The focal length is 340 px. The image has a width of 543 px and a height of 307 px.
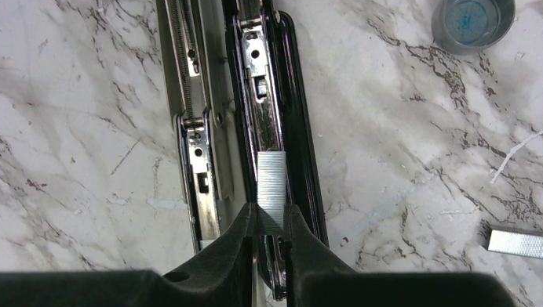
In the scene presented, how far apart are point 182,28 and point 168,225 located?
0.375 feet

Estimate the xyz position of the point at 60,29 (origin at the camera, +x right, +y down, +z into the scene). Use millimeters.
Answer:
(-125, -74, 210)

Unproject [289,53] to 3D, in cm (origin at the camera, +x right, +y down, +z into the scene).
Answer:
(1.0, -5.1, 17.5)

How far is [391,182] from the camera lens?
0.600 ft

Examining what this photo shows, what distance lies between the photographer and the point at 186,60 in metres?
0.17

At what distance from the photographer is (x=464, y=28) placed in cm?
16.7

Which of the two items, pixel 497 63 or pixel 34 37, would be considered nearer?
pixel 497 63

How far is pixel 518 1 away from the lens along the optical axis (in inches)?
6.42

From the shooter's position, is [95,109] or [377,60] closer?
[377,60]

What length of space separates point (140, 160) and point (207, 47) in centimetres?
8.4

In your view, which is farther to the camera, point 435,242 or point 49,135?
point 49,135

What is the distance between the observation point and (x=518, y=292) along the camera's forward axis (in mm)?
176

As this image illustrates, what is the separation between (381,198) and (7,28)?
0.807 feet

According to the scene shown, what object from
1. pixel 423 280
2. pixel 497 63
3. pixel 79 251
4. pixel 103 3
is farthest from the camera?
pixel 79 251

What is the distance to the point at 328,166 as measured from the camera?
0.19m

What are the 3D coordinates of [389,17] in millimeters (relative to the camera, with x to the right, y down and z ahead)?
(61, -70, 175)

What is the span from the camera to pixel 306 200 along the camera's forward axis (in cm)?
17.5

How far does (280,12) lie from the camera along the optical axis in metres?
0.18

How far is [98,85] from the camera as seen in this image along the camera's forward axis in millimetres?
209

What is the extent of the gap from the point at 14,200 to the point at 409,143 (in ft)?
0.82

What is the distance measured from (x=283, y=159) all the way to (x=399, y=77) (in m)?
0.08

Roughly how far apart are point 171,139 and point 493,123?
17.7 centimetres

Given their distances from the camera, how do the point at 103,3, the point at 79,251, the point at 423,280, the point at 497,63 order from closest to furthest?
1. the point at 423,280
2. the point at 497,63
3. the point at 103,3
4. the point at 79,251
